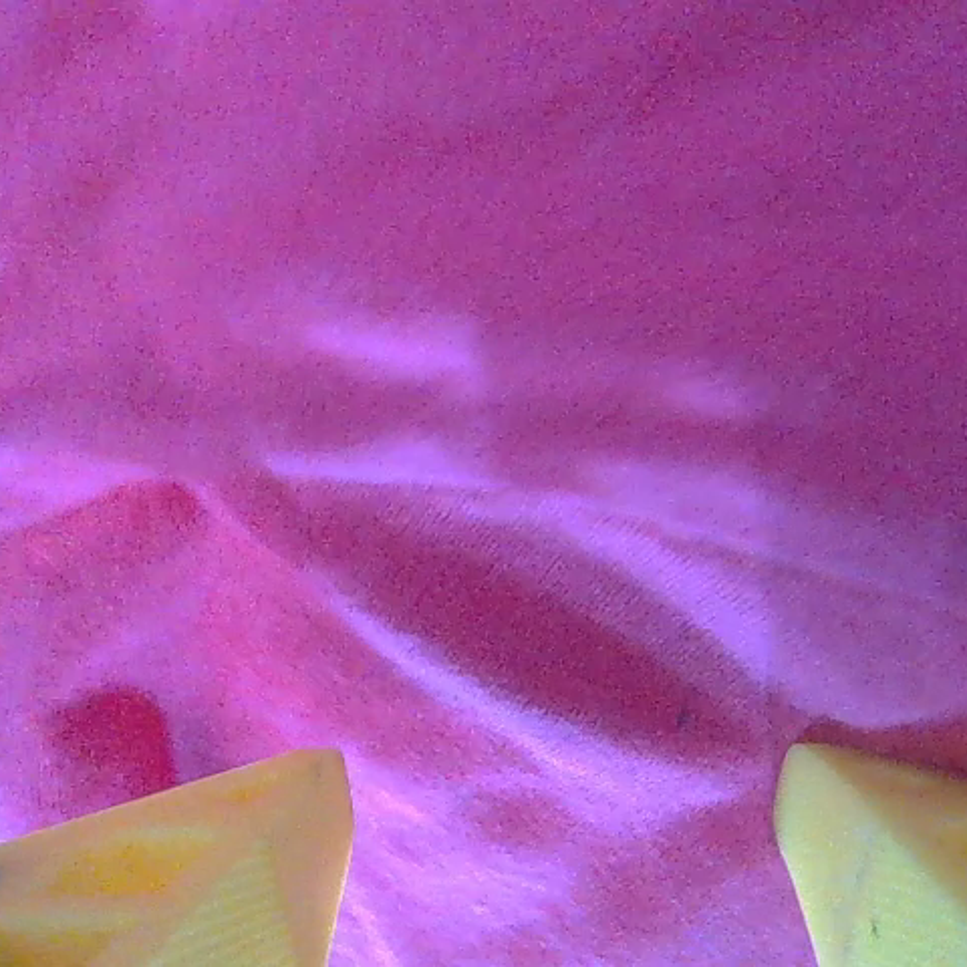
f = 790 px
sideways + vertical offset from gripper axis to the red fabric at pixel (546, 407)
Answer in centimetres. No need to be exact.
left by 0 cm, then up by 4 cm
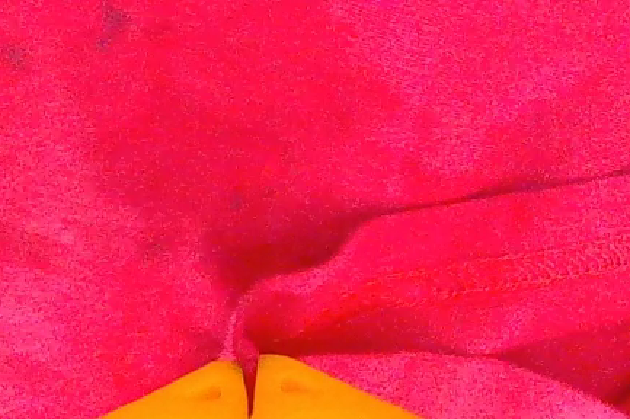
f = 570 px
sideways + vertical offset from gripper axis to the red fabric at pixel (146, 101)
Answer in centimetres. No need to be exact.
left by 2 cm, then up by 4 cm
